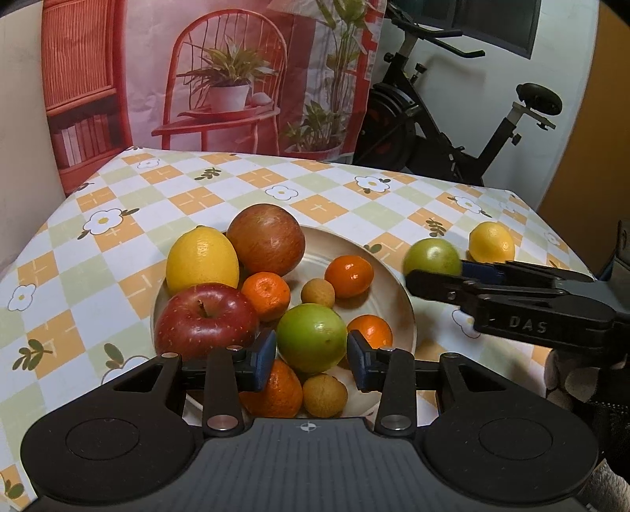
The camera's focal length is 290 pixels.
the point at (206, 173) depth estimate: 0.406 metres
the point at (333, 286) range from camera: 0.234 metres
distant one of the point at (353, 115), the point at (460, 301): the point at (353, 115)
the point at (385, 358) depth value: 0.105 metres
closer to camera (the point at (412, 264) vs the point at (89, 114)): the point at (412, 264)
Distance (the point at (460, 301), the point at (385, 358)): 0.090 metres
